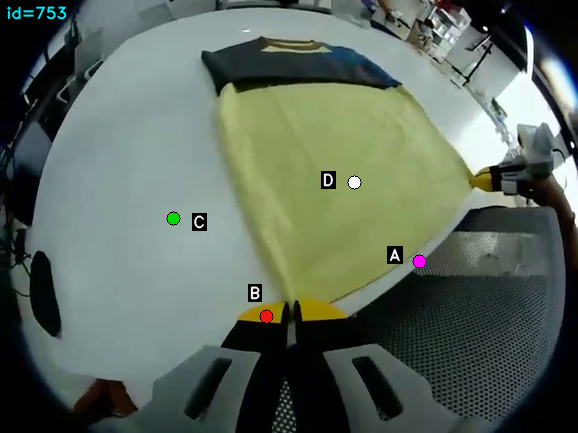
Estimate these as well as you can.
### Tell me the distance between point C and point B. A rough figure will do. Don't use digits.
four inches

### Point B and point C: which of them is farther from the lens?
point C

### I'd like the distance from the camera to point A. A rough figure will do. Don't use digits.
six inches

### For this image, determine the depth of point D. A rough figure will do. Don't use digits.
seven inches

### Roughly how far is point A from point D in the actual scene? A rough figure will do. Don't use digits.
four inches

